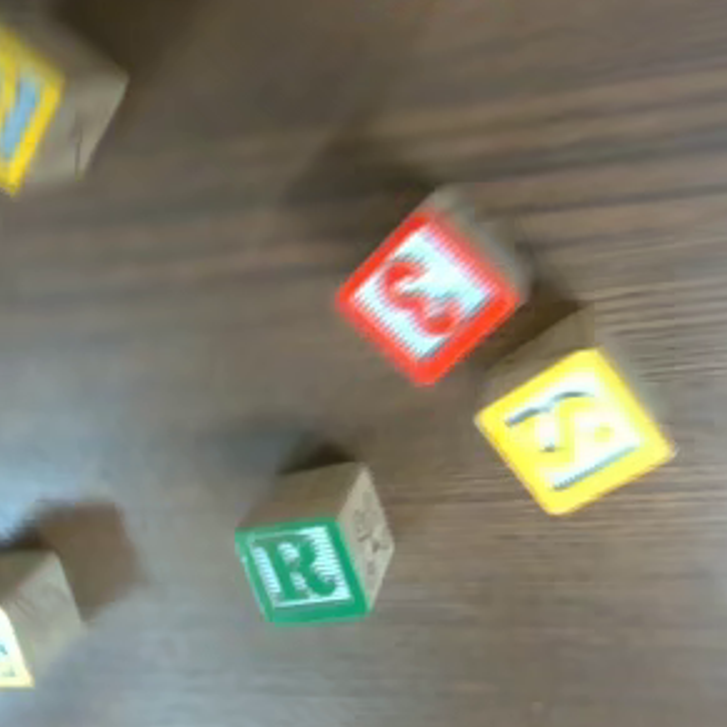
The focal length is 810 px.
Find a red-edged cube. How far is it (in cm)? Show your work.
Pixel: (435, 291)
Endpoints: (387, 239), (485, 336)
Size in the image = sqrt((485 - 387)^2 + (336 - 239)^2) = 138 px
Real size ≈ 3.0 cm
Distance from the camera = focal length * real size / size in the image = 810 * 3.0 / 138 = 17.6 cm
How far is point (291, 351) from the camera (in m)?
0.23
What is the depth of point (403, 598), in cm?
24.0
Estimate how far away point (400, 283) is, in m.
0.18
